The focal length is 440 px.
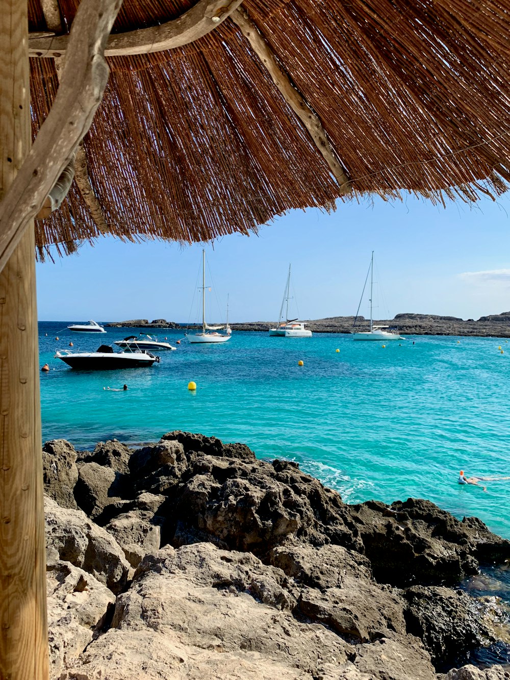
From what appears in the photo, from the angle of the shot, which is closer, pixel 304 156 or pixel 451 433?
pixel 304 156

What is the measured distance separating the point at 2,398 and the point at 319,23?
1.92 m

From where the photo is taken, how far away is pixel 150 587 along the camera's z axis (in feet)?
7.82

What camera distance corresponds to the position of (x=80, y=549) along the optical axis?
285cm

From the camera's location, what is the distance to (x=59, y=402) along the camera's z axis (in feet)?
54.6

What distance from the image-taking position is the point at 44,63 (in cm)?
220

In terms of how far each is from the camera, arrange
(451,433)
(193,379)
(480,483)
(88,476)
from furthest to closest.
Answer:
(193,379) > (451,433) > (480,483) > (88,476)

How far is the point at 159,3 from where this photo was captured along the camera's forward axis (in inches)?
71.6

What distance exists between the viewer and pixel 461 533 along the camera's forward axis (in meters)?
5.48

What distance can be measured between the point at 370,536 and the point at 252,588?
8.77 ft

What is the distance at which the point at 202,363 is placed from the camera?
1256 inches

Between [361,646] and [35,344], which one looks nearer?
[35,344]

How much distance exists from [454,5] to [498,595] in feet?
17.2

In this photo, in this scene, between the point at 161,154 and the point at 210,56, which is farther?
the point at 161,154

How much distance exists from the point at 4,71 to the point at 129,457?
6.27 metres

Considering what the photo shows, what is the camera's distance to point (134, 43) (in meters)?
1.79

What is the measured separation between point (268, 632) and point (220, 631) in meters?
0.25

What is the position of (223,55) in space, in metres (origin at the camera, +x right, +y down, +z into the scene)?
(-0.15, -1.39, 2.14)

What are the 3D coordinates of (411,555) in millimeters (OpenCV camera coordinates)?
(1708, 2351, 4754)

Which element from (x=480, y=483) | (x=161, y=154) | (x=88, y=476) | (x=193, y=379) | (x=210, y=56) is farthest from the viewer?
(x=193, y=379)

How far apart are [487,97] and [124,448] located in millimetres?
6777

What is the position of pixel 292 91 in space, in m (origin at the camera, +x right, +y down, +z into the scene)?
(0.18, -1.18, 2.07)

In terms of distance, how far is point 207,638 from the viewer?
82.7 inches
